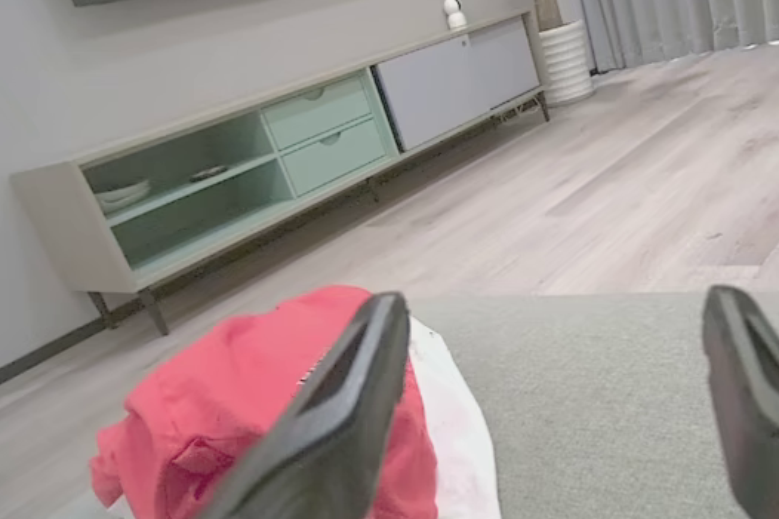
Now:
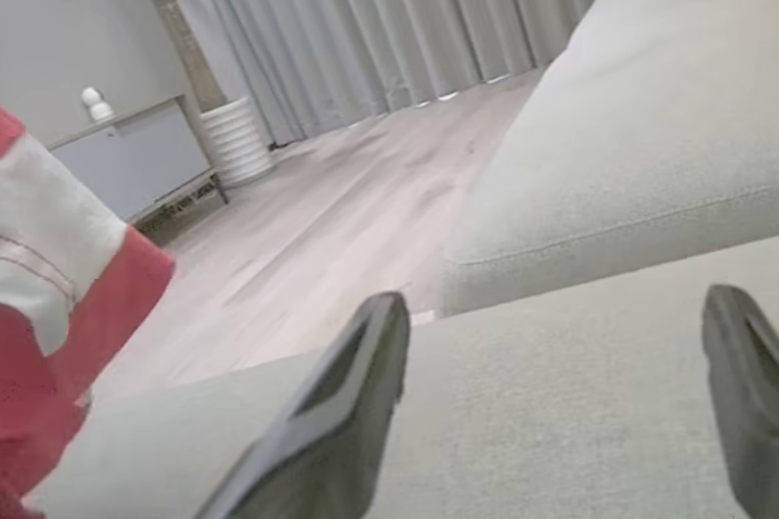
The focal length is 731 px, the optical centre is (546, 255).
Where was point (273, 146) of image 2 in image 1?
[594, 71]
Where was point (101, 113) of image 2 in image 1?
[457, 22]
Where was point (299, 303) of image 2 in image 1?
[613, 229]
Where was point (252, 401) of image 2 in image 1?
[667, 333]
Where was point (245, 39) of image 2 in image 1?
out of view
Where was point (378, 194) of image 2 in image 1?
[698, 135]
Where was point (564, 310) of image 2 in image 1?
out of view
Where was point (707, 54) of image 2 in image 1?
out of view
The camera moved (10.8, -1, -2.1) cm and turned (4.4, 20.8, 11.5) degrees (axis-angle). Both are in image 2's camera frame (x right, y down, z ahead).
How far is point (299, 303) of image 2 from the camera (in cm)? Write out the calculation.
Match in image 1: (613, 229)
Lens distortion: small
With the camera's turn undone = (613, 229) rotated by (-4.4, -20.8, -11.5) degrees = (343, 300)
Disparity in x = 343 − 299 = 44 px
Pixels from centre = 343 − 546 = -203 px
Depth = (focal length × move right − pixels from centre × move ahead) / disparity = (731 × 10.8 − (-203) × (-2.1)) / 44 = (7894.8 − 426.3) / 44 = 7468.5 / 44 = 169.7 cm
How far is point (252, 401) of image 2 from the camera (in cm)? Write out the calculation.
Match in image 1: (667, 333)
Lens distortion: small
With the camera's turn undone = (667, 333) rotated by (-4.4, -20.8, -11.5) degrees = (419, 392)
Disparity in x = 419 − 252 = 167 px
Pixels from centre = 419 − 546 = -127 px
Depth = (focal length × move right − pixels from centre × move ahead) / disparity = (731 × 10.8 − (-127) × (-2.1)) / 167 = (7894.8 − 266.7) / 167 = 7628.1 / 167 = 45.7 cm
